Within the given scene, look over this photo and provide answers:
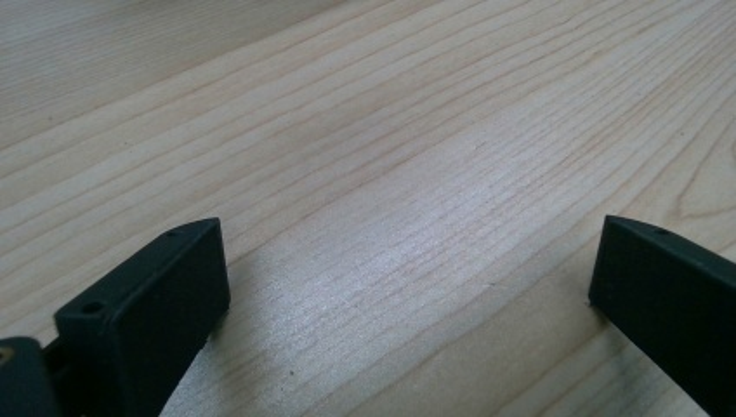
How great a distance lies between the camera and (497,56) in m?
0.13

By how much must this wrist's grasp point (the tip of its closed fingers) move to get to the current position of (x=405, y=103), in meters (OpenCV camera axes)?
(0.001, -0.039, 0.003)

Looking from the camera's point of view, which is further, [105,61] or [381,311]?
[105,61]

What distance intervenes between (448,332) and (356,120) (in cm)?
6.4

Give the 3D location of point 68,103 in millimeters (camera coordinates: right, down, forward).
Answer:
(-91, -32, 114)

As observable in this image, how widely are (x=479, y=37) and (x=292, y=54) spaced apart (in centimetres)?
6.5

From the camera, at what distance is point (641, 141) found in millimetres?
109

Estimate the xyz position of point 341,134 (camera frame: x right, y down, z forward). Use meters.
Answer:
(-0.007, -0.021, 0.109)

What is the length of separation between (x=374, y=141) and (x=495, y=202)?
3.8cm

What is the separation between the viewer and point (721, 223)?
0.314 feet

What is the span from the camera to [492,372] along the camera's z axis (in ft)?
0.26

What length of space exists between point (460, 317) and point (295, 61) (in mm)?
93

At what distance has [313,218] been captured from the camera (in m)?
0.10

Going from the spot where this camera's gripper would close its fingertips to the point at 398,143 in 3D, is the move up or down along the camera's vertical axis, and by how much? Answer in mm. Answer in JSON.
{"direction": "up", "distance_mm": 25}

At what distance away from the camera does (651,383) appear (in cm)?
7.5

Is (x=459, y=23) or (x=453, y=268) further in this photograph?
(x=459, y=23)

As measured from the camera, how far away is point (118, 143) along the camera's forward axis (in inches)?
4.23

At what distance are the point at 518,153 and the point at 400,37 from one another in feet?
0.19

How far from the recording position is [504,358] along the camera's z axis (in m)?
0.08

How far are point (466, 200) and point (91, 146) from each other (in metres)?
0.11

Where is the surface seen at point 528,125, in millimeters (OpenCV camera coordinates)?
(48, -25, 112)

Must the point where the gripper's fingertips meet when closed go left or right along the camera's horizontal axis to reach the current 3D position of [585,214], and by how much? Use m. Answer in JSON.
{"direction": "right", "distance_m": 0.047}

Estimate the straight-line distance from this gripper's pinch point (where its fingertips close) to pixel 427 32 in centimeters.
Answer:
7.1

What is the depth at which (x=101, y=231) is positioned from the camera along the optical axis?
9.5 cm
